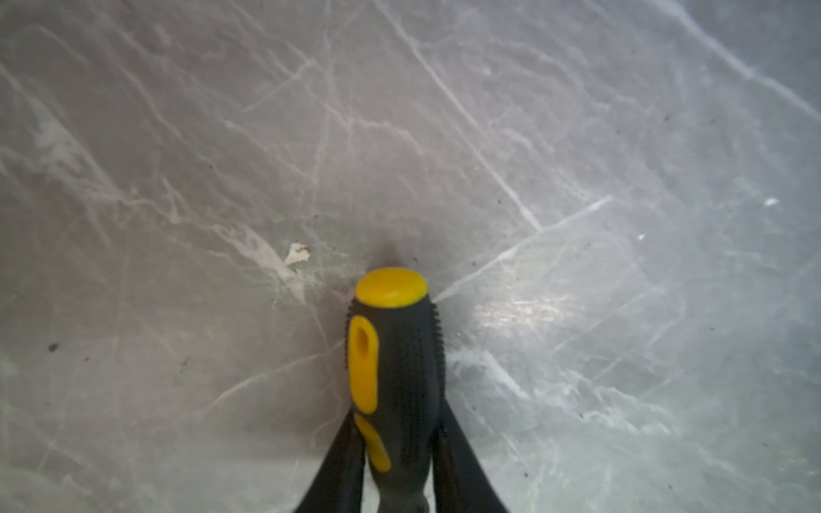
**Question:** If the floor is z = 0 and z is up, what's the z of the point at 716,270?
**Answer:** 0 millimeters.

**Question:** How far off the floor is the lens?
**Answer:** 84 millimeters.

